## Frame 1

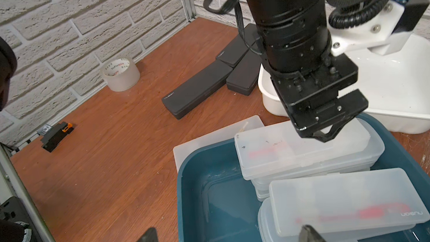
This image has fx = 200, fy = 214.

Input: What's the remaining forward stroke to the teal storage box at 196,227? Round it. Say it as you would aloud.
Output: fifteen centimetres
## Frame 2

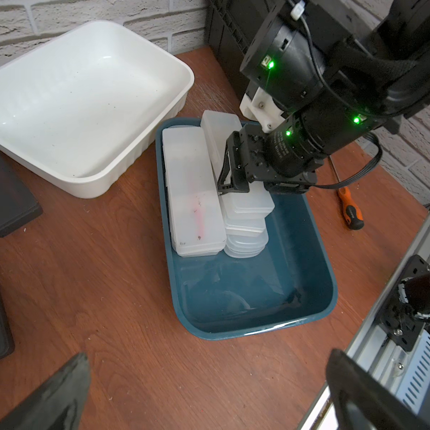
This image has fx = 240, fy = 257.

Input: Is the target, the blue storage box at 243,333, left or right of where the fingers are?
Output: right
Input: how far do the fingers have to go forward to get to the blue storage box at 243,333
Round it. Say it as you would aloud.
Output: sixteen centimetres
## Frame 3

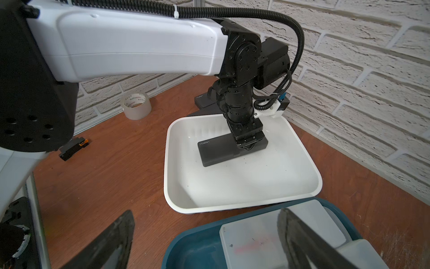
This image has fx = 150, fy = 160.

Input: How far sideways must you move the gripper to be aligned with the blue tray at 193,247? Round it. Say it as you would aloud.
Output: three centimetres left
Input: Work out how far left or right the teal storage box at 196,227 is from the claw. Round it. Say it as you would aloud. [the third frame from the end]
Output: six centimetres left
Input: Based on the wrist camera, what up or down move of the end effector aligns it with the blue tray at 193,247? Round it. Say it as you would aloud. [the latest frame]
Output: twenty-four centimetres down
